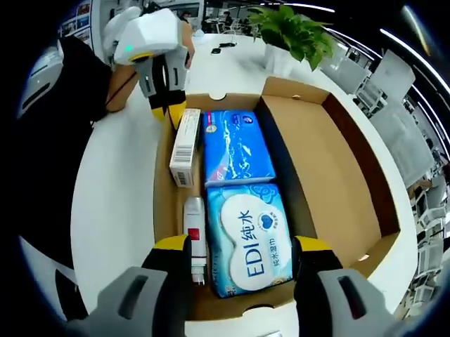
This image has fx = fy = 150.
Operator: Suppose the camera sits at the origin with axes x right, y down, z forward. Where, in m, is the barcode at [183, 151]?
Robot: -0.070, -0.026, 0.188
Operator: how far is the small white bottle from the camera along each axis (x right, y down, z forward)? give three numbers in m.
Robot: -0.056, 0.048, 0.190
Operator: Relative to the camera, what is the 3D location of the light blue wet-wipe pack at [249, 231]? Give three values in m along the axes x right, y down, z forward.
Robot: 0.014, 0.067, 0.156
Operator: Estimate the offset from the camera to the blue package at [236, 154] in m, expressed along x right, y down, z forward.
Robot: 0.000, -0.024, 0.207
